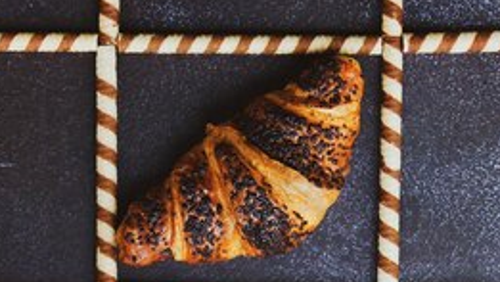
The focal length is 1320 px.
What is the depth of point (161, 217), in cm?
62.3
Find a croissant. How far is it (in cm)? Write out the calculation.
Location: (253, 175)
Endpoints: (127, 263), (363, 93)
Apparent size = sqrt((363 - 127)^2 + (263 - 93)^2) = 291 px
Actual size: about 13.7 cm
Depth = focal length * actual size / apparent size = 1320 * 13.7 / 291 = 62.1 cm
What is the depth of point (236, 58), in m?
0.651
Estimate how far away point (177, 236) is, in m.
0.624
